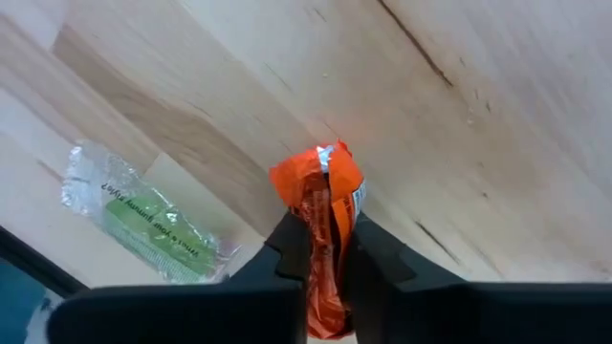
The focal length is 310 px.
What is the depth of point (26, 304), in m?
0.157
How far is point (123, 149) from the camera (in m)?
0.110
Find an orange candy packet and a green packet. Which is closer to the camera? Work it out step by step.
Orange candy packet: pixel (317, 178), depth ≈ 8.7 cm
Green packet: pixel (107, 194), depth ≈ 12.0 cm
Comparison: 8.7 < 12.0
Closer to the camera: orange candy packet
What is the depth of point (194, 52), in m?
0.091
